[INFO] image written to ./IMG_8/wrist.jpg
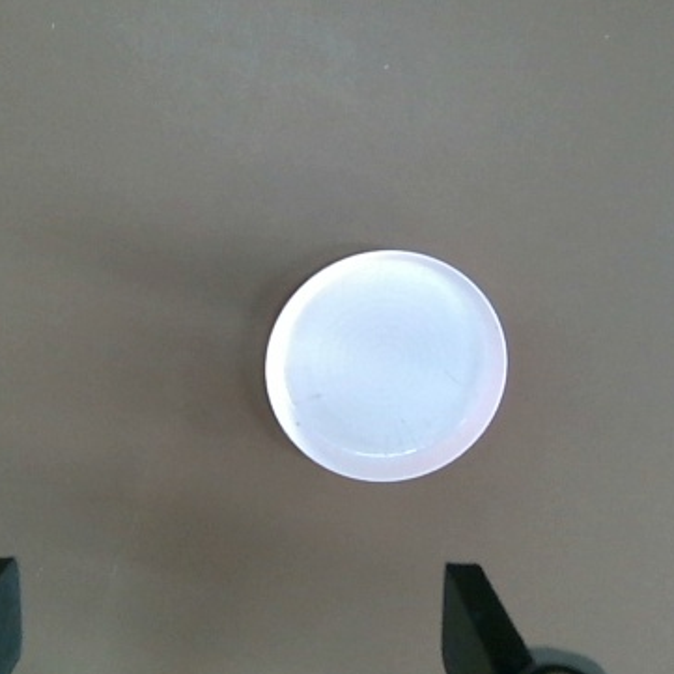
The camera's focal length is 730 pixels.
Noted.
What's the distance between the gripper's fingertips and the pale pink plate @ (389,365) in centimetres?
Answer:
41.3 cm
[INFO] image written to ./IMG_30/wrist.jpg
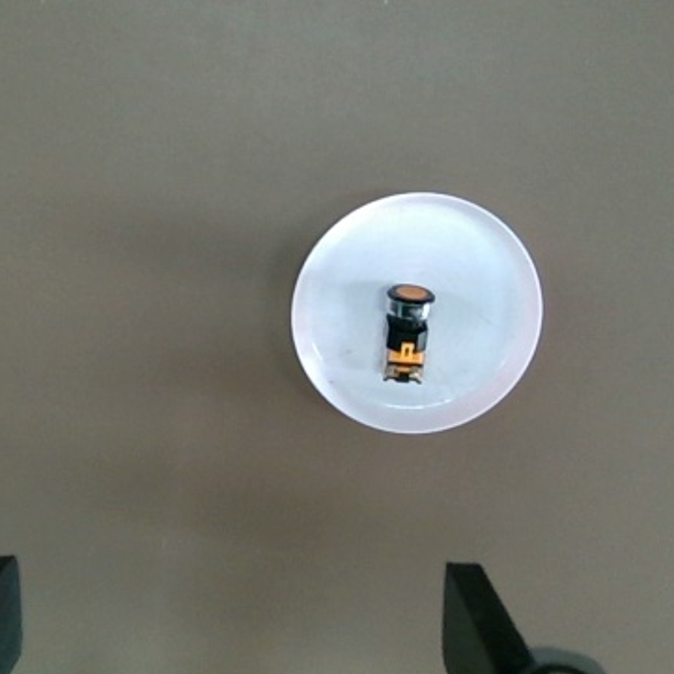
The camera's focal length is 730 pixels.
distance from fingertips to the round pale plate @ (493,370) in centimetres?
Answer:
42.6 cm
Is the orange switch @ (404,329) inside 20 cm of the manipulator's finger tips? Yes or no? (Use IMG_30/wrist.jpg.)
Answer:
No
